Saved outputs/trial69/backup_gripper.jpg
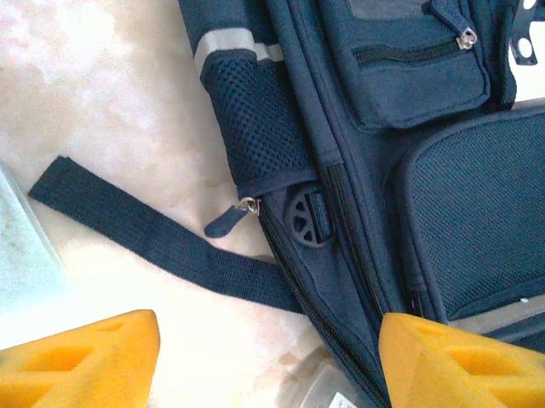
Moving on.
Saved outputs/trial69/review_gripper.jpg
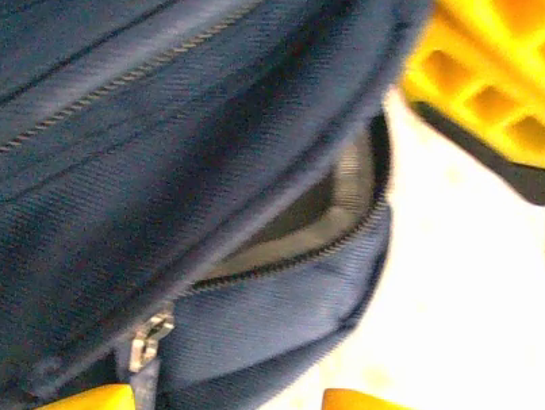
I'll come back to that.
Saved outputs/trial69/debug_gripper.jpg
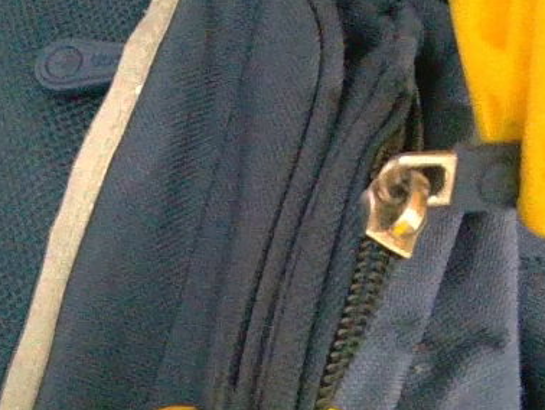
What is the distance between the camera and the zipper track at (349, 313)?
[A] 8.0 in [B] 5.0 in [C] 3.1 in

[C]

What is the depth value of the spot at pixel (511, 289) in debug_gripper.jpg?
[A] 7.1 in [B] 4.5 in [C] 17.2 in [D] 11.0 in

[B]

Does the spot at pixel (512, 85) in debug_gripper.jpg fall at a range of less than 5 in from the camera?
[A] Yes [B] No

[A]

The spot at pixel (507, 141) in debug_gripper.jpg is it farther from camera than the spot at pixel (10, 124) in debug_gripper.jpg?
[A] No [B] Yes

[A]

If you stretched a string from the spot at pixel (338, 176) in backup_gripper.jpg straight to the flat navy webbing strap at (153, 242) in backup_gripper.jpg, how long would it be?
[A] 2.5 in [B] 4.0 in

[B]

